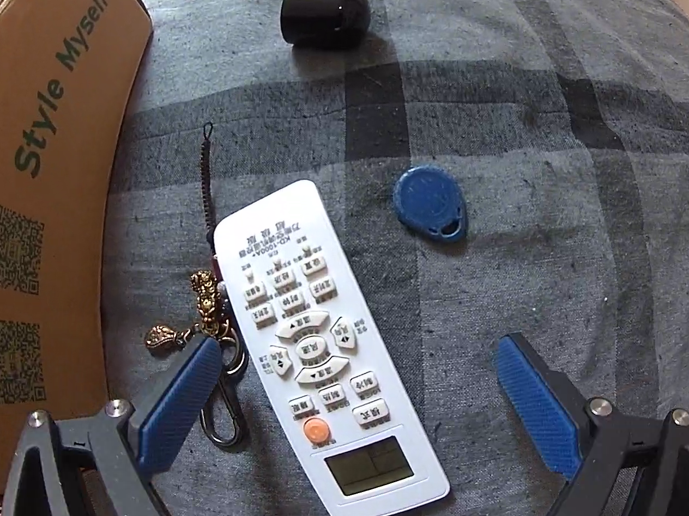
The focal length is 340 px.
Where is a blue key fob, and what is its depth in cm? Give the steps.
Pixel: (430, 203)
Opposite edges: (392, 204), (465, 204)
Size in the image = 465 − 392 = 73 px
True size ≈ 2.9 cm
Distance from the camera = focal length × true size / size in the image = 340 × 2.9 / 73 = 13.5 cm
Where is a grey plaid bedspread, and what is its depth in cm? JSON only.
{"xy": [557, 26], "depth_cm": 15.5}
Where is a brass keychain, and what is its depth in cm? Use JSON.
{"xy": [205, 303], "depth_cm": 12.8}
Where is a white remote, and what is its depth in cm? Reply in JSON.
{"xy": [323, 341], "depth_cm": 10.8}
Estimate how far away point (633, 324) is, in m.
0.109
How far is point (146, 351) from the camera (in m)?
0.126
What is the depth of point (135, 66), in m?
0.164
